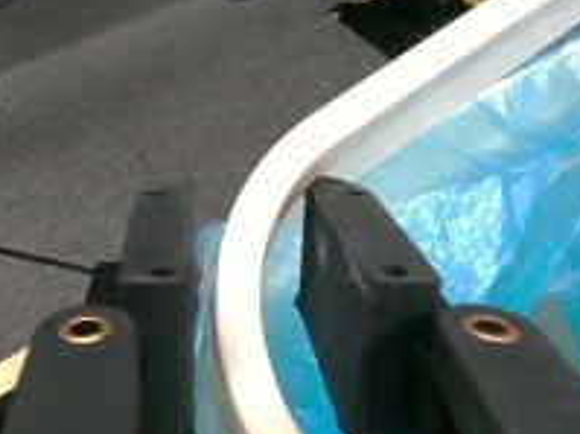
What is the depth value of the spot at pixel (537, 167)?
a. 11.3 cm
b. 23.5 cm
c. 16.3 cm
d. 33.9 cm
c
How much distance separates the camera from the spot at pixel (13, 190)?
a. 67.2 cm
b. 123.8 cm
b
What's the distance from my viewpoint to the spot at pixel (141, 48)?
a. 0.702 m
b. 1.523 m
b
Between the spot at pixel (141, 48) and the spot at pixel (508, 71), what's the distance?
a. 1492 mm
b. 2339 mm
a
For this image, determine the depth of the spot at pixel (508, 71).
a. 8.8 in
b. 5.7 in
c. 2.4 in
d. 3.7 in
b
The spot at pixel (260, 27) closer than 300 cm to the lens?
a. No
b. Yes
b
